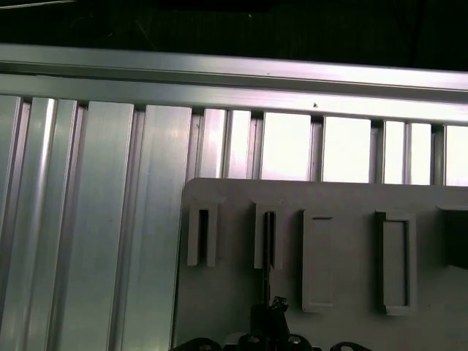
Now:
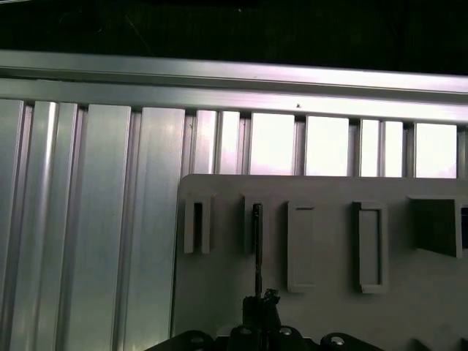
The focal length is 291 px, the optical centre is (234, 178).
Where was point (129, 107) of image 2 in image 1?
[131, 105]
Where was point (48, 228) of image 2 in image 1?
[42, 233]
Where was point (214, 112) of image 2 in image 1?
[223, 111]
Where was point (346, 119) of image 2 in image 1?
[368, 120]
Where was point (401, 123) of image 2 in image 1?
[429, 125]
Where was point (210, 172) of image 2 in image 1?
[218, 176]
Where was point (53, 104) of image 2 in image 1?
[51, 100]
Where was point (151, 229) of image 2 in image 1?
[152, 237]
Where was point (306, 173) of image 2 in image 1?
[323, 179]
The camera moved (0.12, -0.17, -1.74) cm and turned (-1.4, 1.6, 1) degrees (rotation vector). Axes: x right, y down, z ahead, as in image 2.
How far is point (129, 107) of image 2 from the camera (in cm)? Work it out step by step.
Same point in image 1: (131, 105)
Lens distortion: small
With the camera's turn undone = (131, 105) rotated by (1.4, -1.6, -1) degrees = (120, 99)
Shift in x = 120 - 129 = -9 px, too small to triangulate
Estimated depth ≈ 20.4 cm
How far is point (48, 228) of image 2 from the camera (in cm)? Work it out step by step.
Same point in image 1: (42, 233)
Lens distortion: small
With the camera's turn undone = (42, 233) rotated by (1.4, -1.6, -1) degrees = (32, 230)
Shift in x = 32 - 48 = -16 px
Pixels from centre = 32 - 234 = -202 px
Depth = (focal length · move right - pixels from centre · move ahead) / shift = (291 · 0.12 - (-202) · (-1.74)) / (-16) = (34.92 - 351.48) / (-16) = -316.56 / (-16) = 19.8 cm
